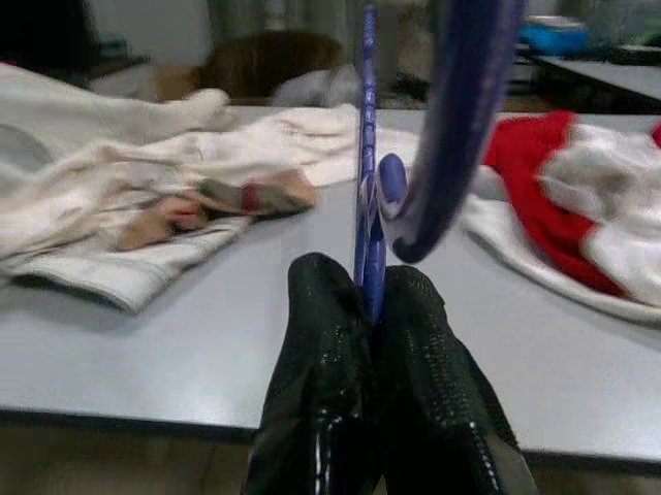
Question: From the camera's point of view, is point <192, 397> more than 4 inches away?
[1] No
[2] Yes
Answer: [2] Yes

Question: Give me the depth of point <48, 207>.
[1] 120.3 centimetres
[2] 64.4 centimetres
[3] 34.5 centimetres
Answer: [3] 34.5 centimetres

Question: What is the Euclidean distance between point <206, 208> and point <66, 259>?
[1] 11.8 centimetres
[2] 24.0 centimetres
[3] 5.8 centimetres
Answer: [1] 11.8 centimetres

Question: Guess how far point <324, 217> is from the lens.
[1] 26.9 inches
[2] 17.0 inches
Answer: [2] 17.0 inches

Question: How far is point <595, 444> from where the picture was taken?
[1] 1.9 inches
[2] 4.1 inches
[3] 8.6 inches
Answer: [3] 8.6 inches

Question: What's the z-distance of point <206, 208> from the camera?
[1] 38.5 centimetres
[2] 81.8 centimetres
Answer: [1] 38.5 centimetres

